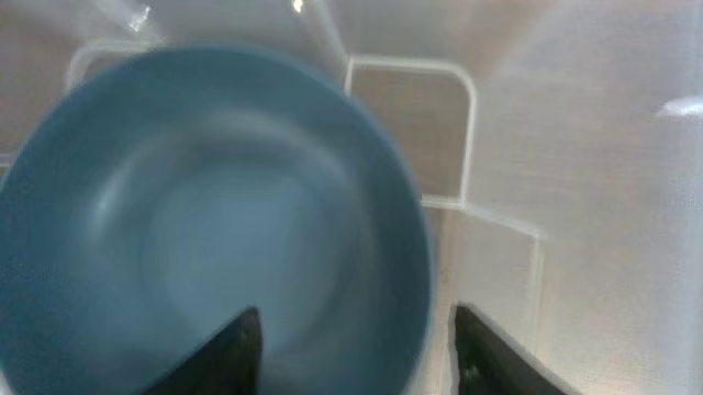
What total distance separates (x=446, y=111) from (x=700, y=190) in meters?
0.133

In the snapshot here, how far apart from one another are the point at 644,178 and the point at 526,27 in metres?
0.100

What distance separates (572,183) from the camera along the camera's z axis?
0.613 feet

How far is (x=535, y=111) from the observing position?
19.0cm

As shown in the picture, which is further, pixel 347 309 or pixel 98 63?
pixel 98 63

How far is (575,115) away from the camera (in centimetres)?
18.8

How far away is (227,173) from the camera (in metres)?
0.205

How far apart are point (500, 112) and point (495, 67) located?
0.025m

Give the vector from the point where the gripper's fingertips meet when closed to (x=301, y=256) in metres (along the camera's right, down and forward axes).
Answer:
(-0.026, -0.002, 0.104)

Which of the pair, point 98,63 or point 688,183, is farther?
point 98,63

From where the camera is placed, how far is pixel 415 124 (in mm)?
194

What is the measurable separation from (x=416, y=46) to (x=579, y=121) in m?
0.095

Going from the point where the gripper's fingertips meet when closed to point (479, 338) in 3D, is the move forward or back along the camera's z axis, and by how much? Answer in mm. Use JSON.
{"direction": "back", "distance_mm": 19}

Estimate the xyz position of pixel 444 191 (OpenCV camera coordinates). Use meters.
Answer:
(0.052, -0.003, 0.193)

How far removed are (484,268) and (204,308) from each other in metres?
0.158

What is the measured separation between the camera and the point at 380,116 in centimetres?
19.7

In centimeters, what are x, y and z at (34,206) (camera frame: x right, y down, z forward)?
(-16.1, 0.5, 18.1)

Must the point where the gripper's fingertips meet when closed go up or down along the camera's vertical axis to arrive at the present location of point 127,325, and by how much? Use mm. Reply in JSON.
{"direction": "down", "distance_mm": 35}

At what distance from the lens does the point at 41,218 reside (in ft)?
0.597

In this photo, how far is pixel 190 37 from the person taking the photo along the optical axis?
8.33 inches

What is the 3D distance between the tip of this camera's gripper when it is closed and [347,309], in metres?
0.101

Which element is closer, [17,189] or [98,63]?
[17,189]

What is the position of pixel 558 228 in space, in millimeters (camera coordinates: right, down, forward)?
(111, 17, 187)

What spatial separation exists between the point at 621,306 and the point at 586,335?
2.3 cm

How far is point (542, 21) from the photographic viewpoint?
19.1cm
